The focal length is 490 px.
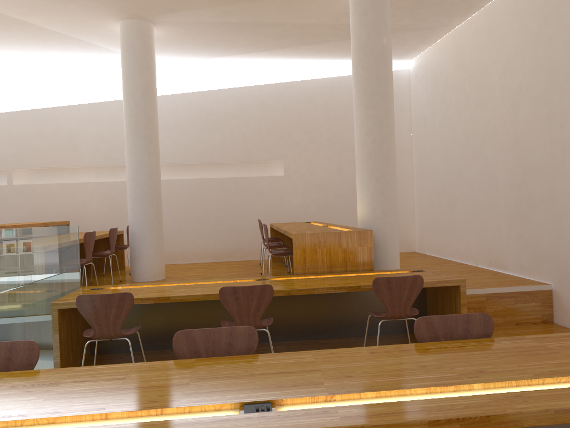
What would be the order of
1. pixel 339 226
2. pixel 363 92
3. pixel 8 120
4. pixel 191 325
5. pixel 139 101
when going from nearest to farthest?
pixel 191 325, pixel 363 92, pixel 339 226, pixel 139 101, pixel 8 120

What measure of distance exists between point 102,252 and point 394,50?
521cm

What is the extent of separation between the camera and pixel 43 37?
6.79 metres

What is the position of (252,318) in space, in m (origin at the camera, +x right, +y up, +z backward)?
(-0.23, -0.74, -3.51)

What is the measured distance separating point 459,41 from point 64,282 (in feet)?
18.4

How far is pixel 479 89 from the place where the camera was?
240 inches

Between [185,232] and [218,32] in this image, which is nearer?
[218,32]

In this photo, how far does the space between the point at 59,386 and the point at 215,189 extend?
20.9 feet

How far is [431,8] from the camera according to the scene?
5896 mm

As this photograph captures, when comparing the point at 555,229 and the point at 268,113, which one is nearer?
the point at 555,229

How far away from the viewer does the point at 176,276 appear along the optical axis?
651 centimetres

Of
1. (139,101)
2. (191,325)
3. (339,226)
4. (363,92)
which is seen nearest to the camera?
(191,325)

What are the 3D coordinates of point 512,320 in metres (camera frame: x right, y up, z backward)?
(2.20, -1.03, -4.78)

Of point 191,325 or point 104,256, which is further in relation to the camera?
point 104,256

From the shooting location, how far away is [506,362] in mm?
1910

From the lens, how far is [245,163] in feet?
27.5

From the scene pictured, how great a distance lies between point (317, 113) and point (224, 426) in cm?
724

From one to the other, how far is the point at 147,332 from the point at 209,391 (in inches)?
113

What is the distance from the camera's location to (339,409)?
1537 mm

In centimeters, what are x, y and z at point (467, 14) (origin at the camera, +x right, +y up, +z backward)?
(227, 248, -615)

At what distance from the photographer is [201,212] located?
811cm

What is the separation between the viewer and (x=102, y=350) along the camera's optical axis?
14.3 ft

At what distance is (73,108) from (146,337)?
16.2 feet
